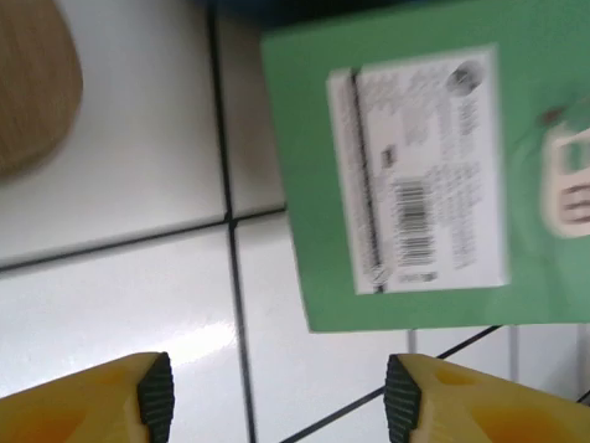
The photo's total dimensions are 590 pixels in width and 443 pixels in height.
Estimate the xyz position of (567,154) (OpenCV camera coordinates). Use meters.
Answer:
(0.068, -0.017, 0.124)

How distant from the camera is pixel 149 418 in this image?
0.273ft

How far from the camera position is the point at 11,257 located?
5.44 inches

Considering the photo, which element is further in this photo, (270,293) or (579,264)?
(270,293)

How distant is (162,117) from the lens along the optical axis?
0.161 metres

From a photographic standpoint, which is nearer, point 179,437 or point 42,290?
point 42,290

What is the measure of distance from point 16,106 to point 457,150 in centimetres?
10.9

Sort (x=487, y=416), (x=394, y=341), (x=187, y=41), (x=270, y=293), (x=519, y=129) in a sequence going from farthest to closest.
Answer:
(x=394, y=341) > (x=270, y=293) > (x=187, y=41) > (x=519, y=129) > (x=487, y=416)

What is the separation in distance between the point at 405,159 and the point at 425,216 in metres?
0.017

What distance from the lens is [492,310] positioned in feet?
0.464

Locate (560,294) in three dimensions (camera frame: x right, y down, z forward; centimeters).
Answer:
(7.1, 2.0, 13.6)

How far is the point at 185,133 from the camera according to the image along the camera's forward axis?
16.7 centimetres

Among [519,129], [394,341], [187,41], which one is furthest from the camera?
[394,341]

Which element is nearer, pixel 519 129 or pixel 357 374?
pixel 519 129

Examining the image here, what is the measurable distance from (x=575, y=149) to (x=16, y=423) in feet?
0.427

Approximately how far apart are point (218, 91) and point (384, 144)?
0.071 meters

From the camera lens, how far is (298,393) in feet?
0.698

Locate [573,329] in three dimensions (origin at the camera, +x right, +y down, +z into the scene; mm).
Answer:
(208, 80, 379)

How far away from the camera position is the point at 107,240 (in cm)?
15.5

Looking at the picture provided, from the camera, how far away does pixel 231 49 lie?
174 mm

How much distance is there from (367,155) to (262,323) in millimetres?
91

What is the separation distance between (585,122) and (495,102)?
0.021m

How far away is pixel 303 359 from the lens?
8.35 inches
